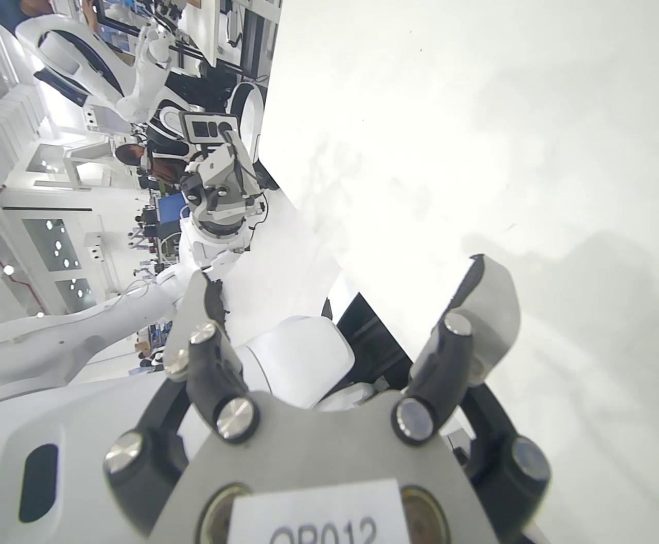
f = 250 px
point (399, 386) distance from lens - 0.814 metres
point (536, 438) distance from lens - 0.189 metres
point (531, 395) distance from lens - 0.190 metres
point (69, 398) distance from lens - 0.311 metres
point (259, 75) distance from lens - 1.895 metres
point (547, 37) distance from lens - 0.164 metres
